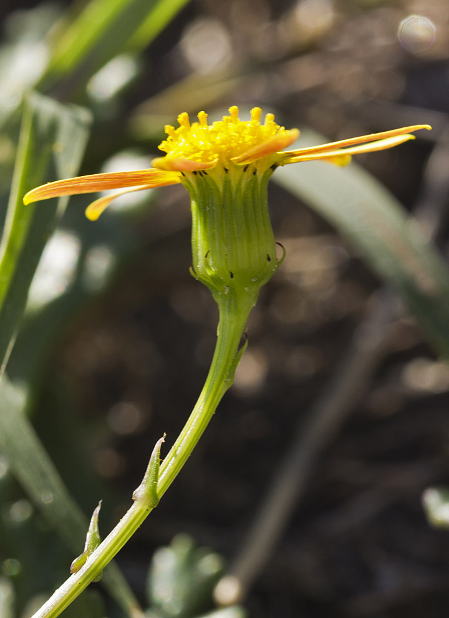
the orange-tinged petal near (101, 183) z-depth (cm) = 5
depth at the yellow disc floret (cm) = 6
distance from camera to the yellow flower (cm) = 5
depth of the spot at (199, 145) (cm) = 6
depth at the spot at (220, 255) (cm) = 5
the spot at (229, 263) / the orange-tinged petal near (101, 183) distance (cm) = 1
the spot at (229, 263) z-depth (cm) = 5
